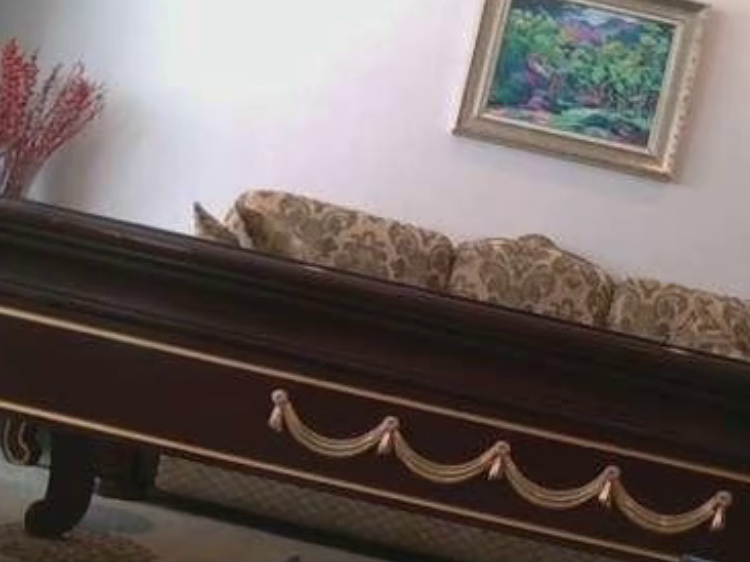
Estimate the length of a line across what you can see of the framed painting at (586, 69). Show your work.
True span: about 78.9 cm
Edges: (475, 45), (690, 92)
Span in the image = sqrt((690 - 475)^2 + (92 - 45)^2) = 220 px
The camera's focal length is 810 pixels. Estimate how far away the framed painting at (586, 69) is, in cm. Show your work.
Depth = focal length * true span / span in the image = 810 * 78.9 / 220 = 290.5 cm
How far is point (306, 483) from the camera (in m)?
0.785
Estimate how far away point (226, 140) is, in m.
2.912
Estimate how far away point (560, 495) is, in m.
0.779
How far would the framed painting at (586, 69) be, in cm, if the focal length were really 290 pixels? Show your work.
Depth = focal length * true span / span in the image = 290 * 78.9 / 220 = 104.0 cm
